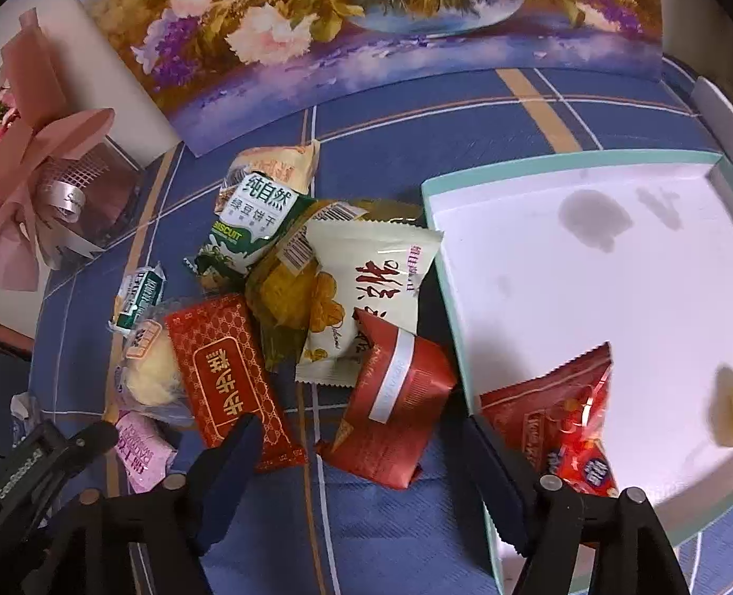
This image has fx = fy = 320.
Query: What is the depth value of pixel (270, 87)? In cm, please. A rough figure will do. Digits only.
Result: 27
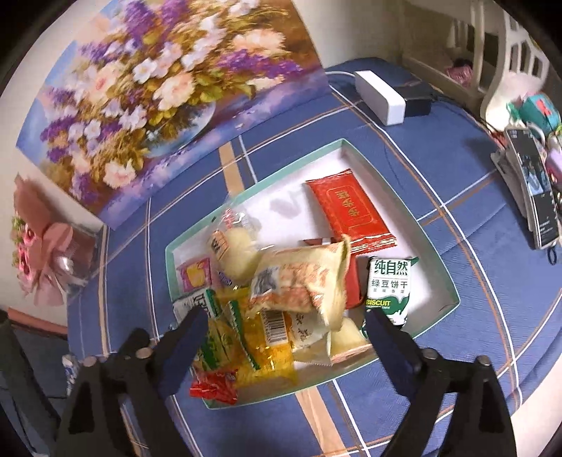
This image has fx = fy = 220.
Query: What is the depth value of pixel (223, 196)? In cm, please. A rough figure will do. Digits only.
Result: 31
